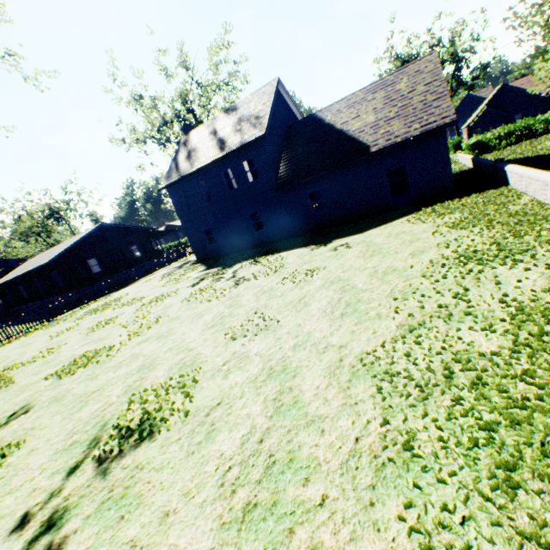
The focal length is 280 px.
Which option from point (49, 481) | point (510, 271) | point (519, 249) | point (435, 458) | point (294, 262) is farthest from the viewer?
point (294, 262)

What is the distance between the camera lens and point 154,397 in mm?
5461

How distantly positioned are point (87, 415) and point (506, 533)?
266 inches

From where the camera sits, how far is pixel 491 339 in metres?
3.85

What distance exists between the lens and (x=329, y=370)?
441 cm

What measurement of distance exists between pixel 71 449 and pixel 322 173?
16.7 m

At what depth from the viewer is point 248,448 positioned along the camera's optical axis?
11.5 feet

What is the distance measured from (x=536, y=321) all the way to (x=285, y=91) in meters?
24.0

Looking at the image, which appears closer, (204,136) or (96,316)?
(96,316)

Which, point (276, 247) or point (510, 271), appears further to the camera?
point (276, 247)

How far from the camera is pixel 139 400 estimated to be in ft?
17.8

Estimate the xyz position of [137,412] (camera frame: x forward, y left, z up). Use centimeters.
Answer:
(515, 258, -258)

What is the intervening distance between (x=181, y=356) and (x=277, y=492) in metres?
4.65

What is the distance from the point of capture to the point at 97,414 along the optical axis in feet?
18.3

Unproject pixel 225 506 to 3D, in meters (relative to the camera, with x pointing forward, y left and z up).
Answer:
(2.91, 0.52, -2.45)

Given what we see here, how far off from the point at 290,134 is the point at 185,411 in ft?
70.9

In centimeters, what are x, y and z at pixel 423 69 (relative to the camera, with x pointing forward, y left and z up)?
(1653, -891, 1237)

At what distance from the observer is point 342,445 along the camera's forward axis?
10.2ft

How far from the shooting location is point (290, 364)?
4934 millimetres

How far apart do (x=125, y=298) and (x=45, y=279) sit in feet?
59.0

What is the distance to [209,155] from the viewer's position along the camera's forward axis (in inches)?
832

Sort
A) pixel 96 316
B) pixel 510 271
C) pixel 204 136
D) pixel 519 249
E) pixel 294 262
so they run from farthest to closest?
pixel 204 136
pixel 96 316
pixel 294 262
pixel 519 249
pixel 510 271

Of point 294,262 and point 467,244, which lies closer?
point 467,244
